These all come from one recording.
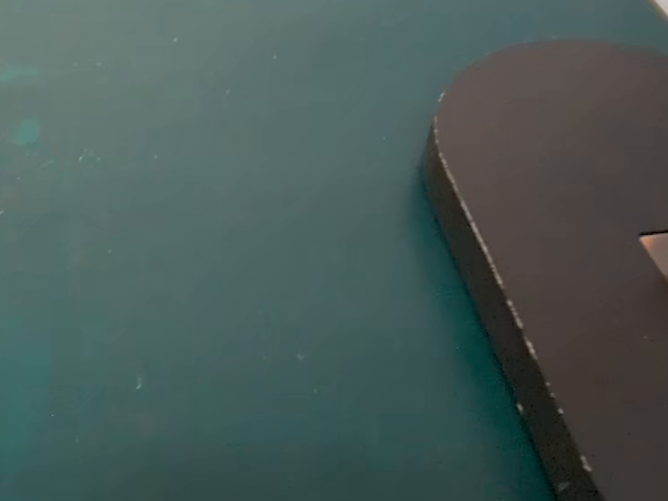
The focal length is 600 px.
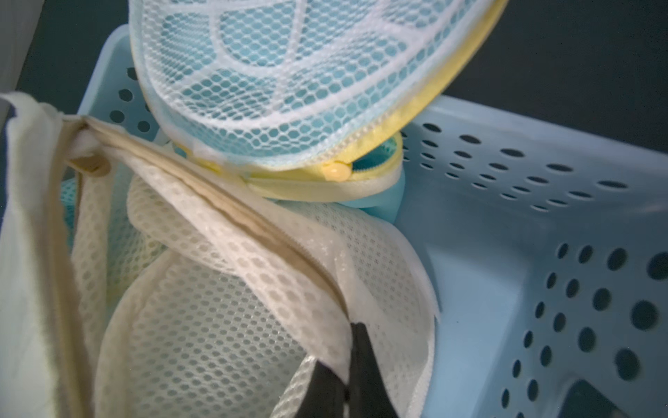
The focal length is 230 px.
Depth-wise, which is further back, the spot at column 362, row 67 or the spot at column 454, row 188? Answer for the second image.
The spot at column 454, row 188
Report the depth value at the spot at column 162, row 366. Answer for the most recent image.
9.6 centimetres
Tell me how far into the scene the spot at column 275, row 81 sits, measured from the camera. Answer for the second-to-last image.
29.6 centimetres
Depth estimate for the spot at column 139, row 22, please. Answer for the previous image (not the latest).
31.8 centimetres
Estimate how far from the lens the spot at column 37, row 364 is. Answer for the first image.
17.9 centimetres
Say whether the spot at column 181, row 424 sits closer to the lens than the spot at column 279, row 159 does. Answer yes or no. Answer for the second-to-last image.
Yes
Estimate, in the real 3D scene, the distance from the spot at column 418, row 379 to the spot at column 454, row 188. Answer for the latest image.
10.8 centimetres
